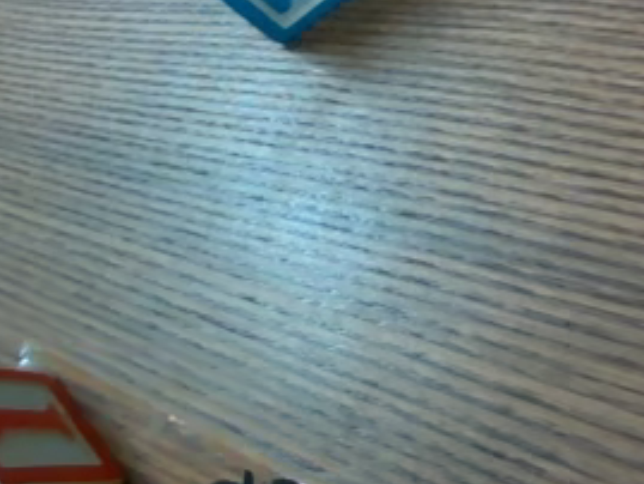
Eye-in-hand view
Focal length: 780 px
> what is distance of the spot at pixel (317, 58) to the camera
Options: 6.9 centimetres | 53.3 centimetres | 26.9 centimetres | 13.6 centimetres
13.6 centimetres
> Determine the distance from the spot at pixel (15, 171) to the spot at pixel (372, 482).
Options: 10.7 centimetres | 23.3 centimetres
10.7 centimetres
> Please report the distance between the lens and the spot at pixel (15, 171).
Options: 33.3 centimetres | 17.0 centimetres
17.0 centimetres
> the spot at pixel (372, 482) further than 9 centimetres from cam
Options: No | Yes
Yes
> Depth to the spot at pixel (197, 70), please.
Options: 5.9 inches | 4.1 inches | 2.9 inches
5.9 inches
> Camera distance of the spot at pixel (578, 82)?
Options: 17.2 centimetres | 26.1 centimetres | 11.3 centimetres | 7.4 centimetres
11.3 centimetres
